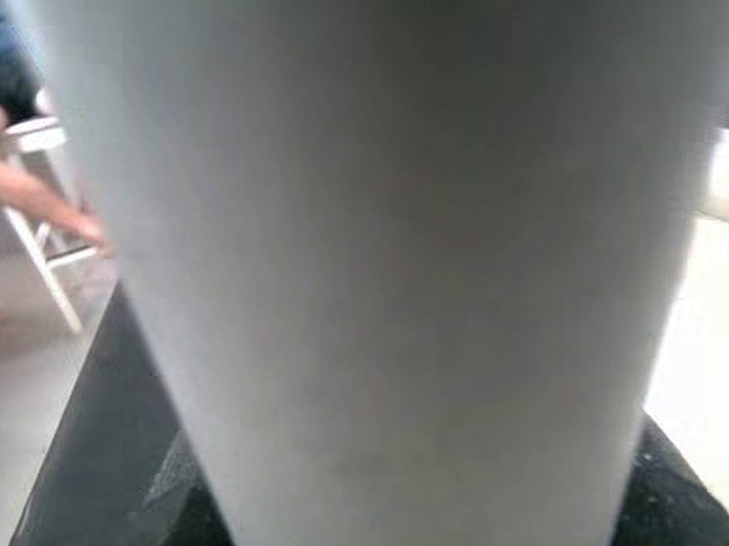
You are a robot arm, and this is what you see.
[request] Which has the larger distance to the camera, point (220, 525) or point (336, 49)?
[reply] point (220, 525)
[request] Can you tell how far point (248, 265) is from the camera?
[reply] approx. 4.5 centimeters
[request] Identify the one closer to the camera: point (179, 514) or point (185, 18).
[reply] point (185, 18)
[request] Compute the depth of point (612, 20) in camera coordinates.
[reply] approx. 3.7 centimeters
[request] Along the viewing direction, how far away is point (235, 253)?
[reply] approx. 4.5 centimeters
